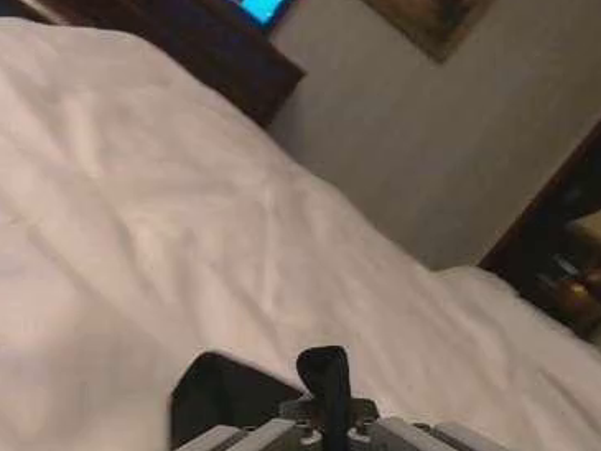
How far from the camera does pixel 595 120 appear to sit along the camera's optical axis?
3.777 metres

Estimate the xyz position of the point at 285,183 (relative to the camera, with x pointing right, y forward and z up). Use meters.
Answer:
(-0.022, 0.977, 0.062)

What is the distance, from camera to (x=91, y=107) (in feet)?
1.842

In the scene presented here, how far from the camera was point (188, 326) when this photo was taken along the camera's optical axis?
0.308 m

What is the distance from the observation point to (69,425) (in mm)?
194

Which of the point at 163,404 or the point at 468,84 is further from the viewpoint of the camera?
the point at 468,84

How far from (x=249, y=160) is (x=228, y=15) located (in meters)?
2.226

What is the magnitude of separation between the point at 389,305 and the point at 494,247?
326.7 centimetres

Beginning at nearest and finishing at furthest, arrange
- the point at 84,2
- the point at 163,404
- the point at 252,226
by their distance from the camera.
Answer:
the point at 163,404
the point at 252,226
the point at 84,2

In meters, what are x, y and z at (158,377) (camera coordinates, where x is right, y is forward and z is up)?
(-0.056, 0.251, -0.060)

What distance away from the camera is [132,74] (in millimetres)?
983

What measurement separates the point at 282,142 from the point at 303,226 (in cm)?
286.2

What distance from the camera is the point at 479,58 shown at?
11.857 feet

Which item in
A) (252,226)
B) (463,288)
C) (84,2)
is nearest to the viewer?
(252,226)

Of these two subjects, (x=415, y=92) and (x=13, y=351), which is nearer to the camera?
(x=13, y=351)

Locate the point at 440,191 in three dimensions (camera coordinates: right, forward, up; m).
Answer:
(0.807, 3.778, 0.191)

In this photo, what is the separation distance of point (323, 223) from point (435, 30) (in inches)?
113.90

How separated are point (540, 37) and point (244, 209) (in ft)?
11.363

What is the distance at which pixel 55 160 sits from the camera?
396 millimetres

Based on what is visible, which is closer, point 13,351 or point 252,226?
point 13,351

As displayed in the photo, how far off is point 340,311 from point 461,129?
3.330 metres

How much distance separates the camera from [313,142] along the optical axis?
3.625 m

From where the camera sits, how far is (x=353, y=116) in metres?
3.614
